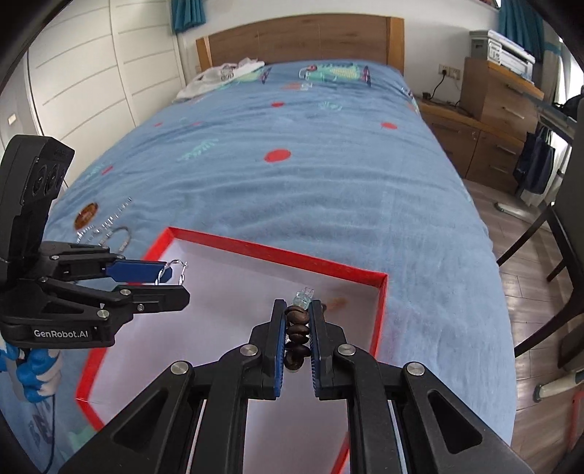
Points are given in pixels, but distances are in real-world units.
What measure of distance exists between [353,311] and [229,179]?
0.26 meters

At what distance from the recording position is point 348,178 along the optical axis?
289 millimetres

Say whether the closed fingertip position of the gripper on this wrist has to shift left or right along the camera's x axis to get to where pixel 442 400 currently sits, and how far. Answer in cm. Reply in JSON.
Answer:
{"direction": "right", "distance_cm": 4.2}

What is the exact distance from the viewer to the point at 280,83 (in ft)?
2.98

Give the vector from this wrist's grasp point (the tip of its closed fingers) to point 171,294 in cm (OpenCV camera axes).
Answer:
(-8.6, -0.6, 0.3)

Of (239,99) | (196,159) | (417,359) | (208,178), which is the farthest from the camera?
(239,99)

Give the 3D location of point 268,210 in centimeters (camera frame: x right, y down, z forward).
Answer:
(-3.3, -4.3, 25.5)

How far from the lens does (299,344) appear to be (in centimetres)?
10.2

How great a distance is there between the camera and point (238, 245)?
18.0cm

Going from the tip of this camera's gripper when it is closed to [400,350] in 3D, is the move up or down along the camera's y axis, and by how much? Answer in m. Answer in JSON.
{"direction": "down", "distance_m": 0.039}

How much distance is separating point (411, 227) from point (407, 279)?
69 mm

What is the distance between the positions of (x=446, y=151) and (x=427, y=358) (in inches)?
56.12

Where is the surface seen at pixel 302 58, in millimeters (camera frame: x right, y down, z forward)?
(35, -1310, 1143)

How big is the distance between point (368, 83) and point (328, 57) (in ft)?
1.89

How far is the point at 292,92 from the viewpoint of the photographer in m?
0.72

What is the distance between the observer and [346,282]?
161mm

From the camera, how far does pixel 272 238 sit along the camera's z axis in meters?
0.23

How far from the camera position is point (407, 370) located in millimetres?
60

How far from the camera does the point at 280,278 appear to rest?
0.19 meters

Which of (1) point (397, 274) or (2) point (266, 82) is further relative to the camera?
(2) point (266, 82)

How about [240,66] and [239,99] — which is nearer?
[239,99]

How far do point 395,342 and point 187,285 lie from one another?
19.2 cm

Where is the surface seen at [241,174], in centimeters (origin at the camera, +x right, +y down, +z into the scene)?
(-8.5, -11.3, 32.2)

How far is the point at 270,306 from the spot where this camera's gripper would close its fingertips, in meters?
0.06

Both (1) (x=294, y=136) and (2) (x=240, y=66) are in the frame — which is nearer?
(1) (x=294, y=136)

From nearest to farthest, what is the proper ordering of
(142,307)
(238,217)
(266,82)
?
(142,307) → (238,217) → (266,82)

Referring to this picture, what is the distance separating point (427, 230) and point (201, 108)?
0.94 meters
